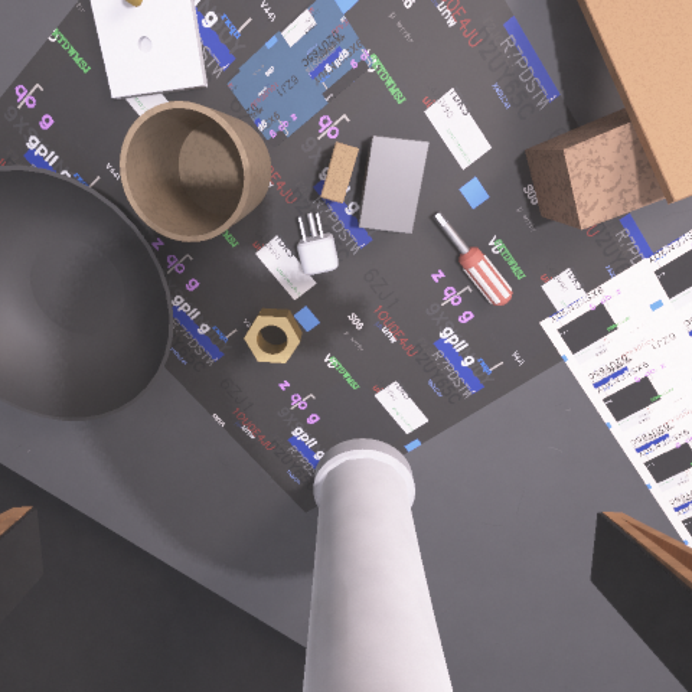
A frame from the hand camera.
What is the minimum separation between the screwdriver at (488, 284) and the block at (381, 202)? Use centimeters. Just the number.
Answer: 1.6
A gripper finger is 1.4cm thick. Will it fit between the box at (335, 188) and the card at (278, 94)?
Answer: yep
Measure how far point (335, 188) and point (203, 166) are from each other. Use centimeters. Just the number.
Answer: 11.1
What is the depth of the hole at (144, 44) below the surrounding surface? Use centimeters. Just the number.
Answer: 0.5
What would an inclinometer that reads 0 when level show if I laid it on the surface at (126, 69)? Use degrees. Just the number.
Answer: 0
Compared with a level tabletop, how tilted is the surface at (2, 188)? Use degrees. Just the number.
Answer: 56
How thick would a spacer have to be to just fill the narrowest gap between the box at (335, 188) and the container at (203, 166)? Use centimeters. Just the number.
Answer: 3.9
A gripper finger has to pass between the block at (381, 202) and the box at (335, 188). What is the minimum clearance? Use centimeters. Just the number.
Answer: 0.8
